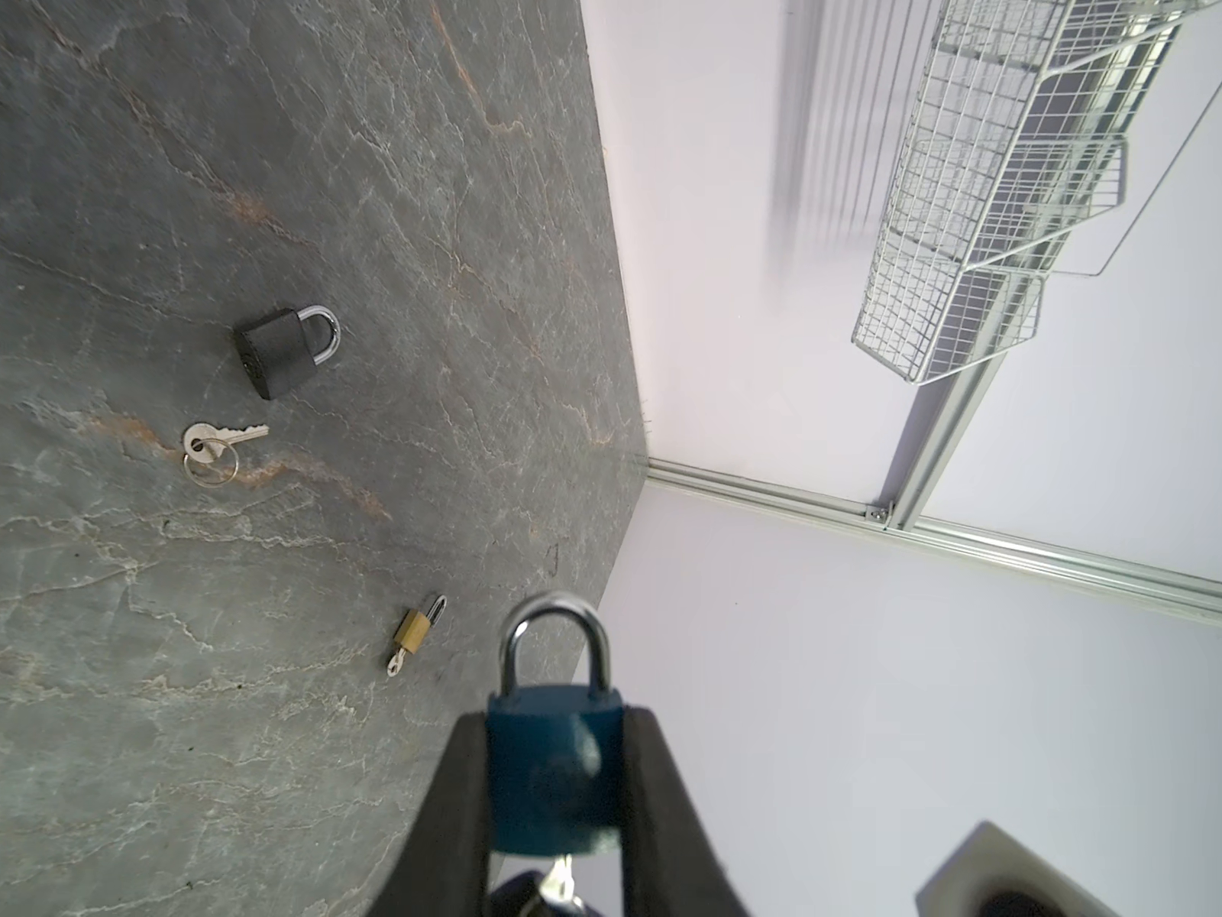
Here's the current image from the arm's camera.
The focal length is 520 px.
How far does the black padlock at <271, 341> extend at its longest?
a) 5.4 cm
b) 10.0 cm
a
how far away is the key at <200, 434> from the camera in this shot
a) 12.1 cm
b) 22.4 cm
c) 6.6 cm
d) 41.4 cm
b
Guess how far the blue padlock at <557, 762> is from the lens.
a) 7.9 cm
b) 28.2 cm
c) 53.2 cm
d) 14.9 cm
a
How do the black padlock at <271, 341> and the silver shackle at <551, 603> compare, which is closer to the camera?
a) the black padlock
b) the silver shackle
b
